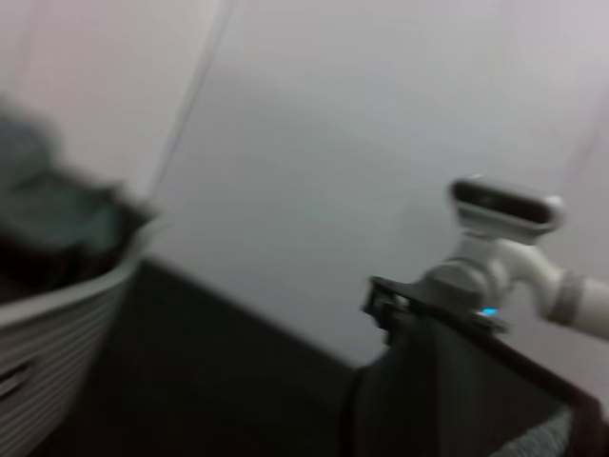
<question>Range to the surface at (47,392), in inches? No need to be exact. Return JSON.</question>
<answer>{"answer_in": 15}</answer>
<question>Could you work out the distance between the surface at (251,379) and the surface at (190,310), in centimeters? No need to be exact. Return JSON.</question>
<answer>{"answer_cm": 19}</answer>
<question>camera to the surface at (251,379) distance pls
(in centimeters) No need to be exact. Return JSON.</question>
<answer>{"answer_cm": 76}</answer>
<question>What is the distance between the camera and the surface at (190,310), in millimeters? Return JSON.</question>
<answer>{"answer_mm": 895}</answer>
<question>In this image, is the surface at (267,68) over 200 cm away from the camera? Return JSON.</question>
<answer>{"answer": false}</answer>
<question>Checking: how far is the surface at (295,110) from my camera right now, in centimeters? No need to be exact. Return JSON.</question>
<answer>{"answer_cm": 96}</answer>
